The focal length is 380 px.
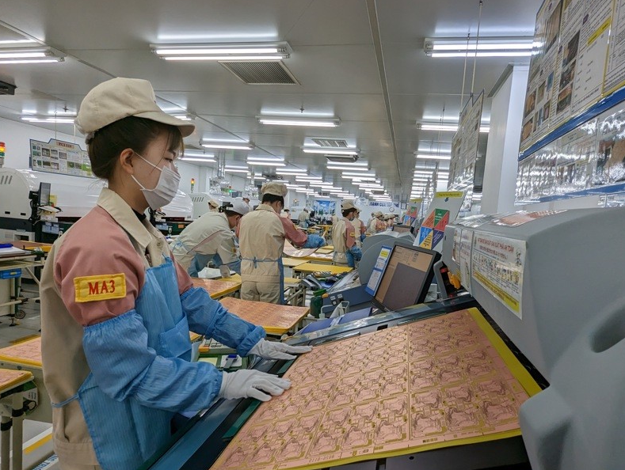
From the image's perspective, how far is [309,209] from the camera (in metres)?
27.5

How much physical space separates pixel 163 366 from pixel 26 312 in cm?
654

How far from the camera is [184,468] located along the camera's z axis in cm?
85

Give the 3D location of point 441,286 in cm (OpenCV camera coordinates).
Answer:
(57, 23, 163)

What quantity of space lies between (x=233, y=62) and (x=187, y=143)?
10.8 ft

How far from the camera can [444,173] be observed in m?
13.7

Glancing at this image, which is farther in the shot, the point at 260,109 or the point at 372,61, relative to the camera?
the point at 260,109

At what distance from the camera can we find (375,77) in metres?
5.35

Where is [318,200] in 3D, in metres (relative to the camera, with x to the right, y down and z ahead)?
(0.54, -2.97, 32.78)

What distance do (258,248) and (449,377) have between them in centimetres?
385

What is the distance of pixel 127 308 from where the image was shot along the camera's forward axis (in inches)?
41.6

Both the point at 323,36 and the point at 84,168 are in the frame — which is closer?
the point at 323,36

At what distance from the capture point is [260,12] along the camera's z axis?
386cm

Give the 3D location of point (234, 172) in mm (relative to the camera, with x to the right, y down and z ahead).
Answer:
(-3942, -3185, 19441)

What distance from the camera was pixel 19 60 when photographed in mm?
5718

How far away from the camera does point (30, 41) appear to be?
5.05 meters

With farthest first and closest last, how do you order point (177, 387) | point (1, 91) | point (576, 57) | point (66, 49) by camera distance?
point (1, 91) → point (66, 49) → point (576, 57) → point (177, 387)

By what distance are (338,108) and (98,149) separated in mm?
6230

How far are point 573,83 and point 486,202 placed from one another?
11.0ft

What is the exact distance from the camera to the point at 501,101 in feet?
13.4

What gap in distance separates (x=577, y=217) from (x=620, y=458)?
30 cm

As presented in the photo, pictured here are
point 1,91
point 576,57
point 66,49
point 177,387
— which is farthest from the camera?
point 1,91

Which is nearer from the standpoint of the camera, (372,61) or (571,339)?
(571,339)
